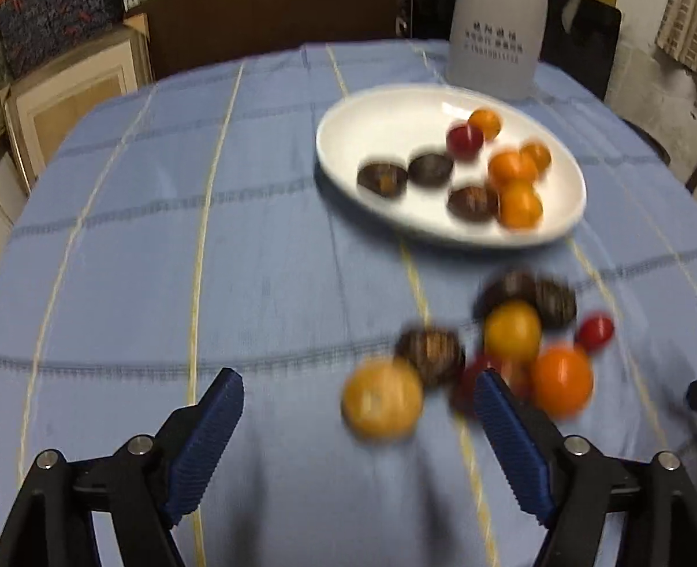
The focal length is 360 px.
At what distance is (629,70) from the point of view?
997 millimetres

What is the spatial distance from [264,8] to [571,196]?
1.09m

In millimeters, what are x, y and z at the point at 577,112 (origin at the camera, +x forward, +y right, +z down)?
(425, 356, -268)

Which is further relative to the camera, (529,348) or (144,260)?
(144,260)

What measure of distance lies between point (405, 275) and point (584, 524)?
0.696ft

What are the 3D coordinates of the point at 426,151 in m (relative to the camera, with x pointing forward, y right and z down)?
(0.290, 0.068, -0.115)

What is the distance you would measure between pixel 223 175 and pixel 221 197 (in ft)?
0.11

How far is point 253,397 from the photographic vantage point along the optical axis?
201mm

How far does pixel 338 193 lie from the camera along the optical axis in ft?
0.99

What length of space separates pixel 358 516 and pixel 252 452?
2.73 inches

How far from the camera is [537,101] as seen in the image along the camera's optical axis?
45.2 centimetres

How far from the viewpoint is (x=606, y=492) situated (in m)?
0.05

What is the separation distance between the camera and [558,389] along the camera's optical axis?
0.543 ft

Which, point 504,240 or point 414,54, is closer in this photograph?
point 504,240

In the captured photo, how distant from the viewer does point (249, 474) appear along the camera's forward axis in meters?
0.17

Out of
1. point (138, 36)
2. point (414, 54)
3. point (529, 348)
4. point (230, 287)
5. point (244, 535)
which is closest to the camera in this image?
point (244, 535)

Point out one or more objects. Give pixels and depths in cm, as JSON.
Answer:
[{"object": "tabletop", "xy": [132, 260], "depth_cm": 26.5}]

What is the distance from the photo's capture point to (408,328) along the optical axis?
228mm
